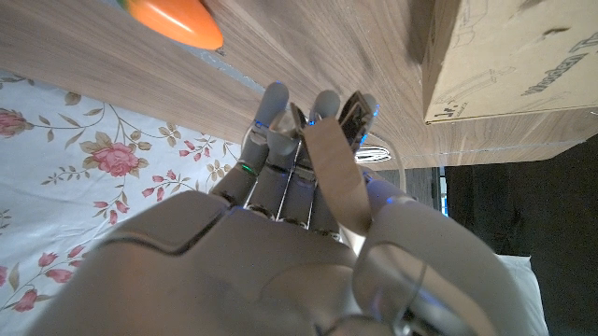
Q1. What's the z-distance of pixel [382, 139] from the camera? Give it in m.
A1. 0.496

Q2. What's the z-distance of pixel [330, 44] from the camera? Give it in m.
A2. 0.213

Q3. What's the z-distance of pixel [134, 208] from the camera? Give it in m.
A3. 0.396

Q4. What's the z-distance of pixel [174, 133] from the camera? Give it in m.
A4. 0.457

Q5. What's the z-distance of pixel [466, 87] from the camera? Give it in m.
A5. 0.160

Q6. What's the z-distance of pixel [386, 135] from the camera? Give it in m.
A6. 0.471

